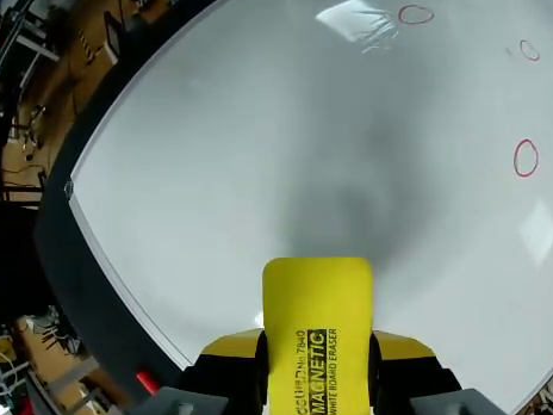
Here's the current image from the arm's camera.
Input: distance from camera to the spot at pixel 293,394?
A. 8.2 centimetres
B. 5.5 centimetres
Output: A
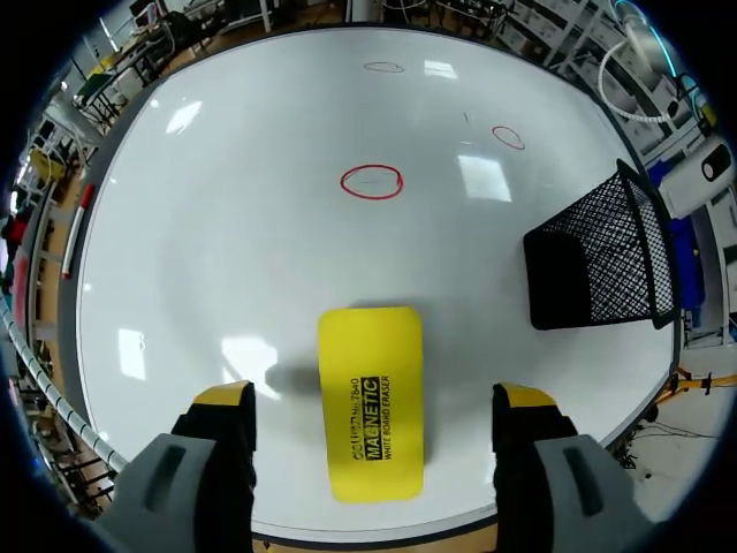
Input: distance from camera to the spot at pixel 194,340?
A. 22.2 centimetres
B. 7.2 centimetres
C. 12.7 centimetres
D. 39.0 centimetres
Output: C
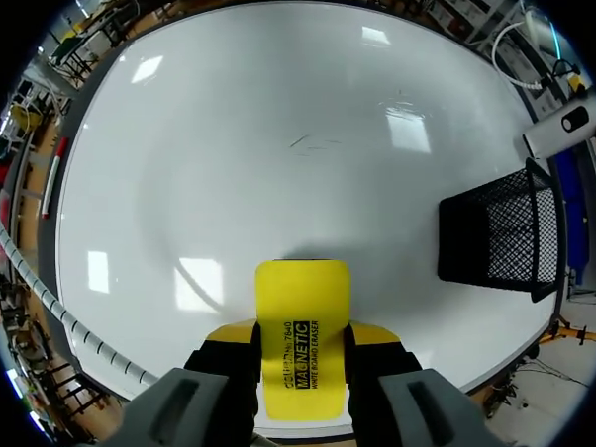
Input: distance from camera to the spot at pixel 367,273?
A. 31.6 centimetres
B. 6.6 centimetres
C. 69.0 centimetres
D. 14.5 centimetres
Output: D
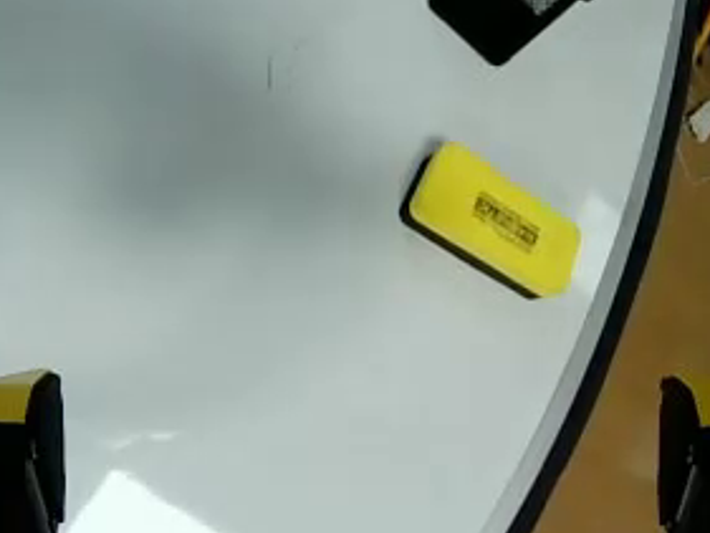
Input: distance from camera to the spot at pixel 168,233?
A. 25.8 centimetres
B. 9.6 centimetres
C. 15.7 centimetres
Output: A
